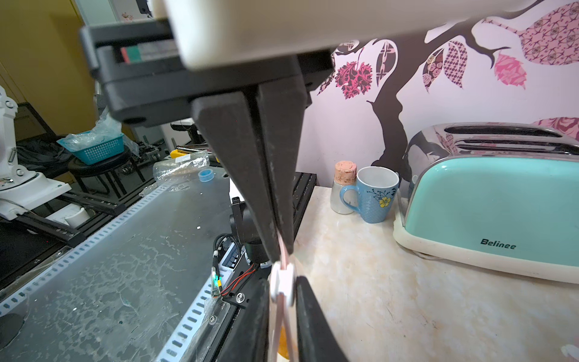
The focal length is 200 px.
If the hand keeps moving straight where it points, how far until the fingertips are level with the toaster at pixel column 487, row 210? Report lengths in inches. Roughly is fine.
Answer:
The toaster at pixel column 487, row 210 is 8 in ahead.
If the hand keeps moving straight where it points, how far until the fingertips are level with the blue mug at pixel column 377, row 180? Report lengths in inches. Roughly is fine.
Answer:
The blue mug at pixel column 377, row 180 is 13 in ahead.
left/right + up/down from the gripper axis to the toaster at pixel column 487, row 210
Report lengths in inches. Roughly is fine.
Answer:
To line the gripper up with the toaster at pixel column 487, row 210 in its own frame, it should move 12 in right and 4 in down.
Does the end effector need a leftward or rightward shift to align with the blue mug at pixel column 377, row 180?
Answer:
Right, no doubt.
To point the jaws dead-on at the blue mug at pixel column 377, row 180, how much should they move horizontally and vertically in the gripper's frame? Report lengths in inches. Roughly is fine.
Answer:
In the gripper's frame, pointing the fingers straight at the blue mug at pixel column 377, row 180 calls for a shift of 8 in right and 5 in down.
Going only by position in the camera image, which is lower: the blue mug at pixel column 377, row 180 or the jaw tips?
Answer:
The jaw tips are lower in the camera image.
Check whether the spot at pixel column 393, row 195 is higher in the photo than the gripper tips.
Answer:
Yes.
